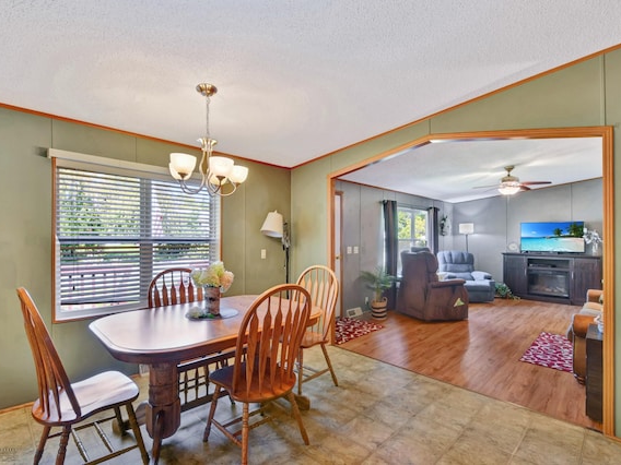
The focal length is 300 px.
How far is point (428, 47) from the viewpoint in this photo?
179 centimetres

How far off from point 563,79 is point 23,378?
4658mm

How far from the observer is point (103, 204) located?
2779 millimetres

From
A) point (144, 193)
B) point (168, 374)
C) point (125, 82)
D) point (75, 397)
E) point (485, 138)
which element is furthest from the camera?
point (144, 193)

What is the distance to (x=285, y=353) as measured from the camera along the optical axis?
177 centimetres

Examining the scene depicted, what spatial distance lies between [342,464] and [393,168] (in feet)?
12.4

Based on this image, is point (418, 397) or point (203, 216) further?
point (203, 216)

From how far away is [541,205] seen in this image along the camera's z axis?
6.62 m

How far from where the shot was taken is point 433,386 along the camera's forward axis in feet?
8.70

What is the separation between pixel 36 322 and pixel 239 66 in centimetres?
177

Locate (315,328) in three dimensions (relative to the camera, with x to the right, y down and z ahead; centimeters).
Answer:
(6, 127, 394)

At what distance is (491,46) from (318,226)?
2553mm

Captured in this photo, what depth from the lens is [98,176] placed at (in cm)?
276

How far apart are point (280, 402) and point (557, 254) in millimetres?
6513

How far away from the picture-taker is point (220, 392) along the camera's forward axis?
1990mm

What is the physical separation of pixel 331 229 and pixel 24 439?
317cm

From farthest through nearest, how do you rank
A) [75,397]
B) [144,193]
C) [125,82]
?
[144,193] → [125,82] → [75,397]

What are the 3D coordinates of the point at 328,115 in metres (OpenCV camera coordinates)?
(0.16, -1.06, 2.68)

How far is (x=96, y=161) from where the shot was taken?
2685 millimetres

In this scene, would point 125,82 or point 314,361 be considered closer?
point 125,82

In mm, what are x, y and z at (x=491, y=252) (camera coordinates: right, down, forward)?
(4362, 490, 7326)

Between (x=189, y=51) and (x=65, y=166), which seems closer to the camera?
(x=189, y=51)

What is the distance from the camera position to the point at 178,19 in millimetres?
1500
